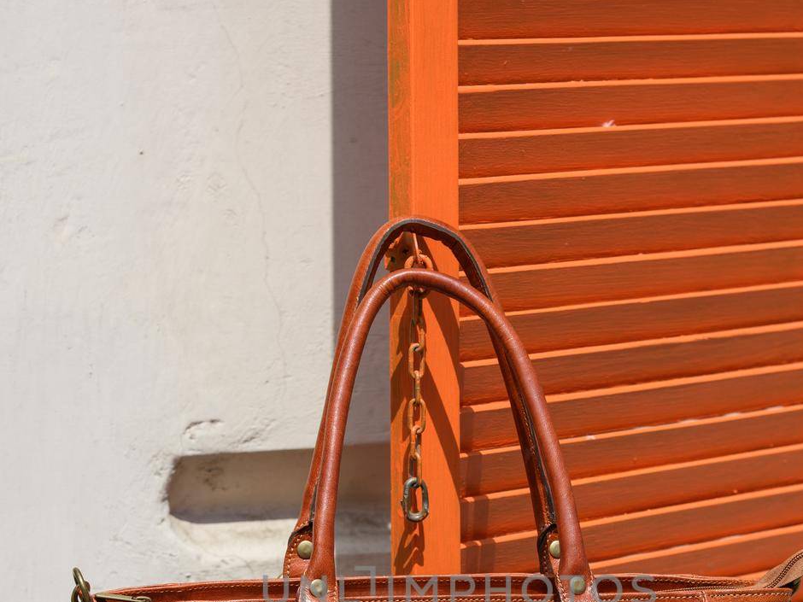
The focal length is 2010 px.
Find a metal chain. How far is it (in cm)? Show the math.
Position in the image: (417, 400)
Edges: (414, 523), (417, 242)
Size in pixels = sqrt((417 - 414)^2 + (523 - 242)^2) = 281 px
Actual size: about 17.2 cm
Distance = focal length * actual size / size in pixels = 2010 * 17.2 / 281 = 123.0 cm
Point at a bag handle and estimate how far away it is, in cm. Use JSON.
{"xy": [541, 426], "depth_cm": 113.7}
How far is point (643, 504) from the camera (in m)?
1.356
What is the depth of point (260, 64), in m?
1.356
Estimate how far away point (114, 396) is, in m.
1.355
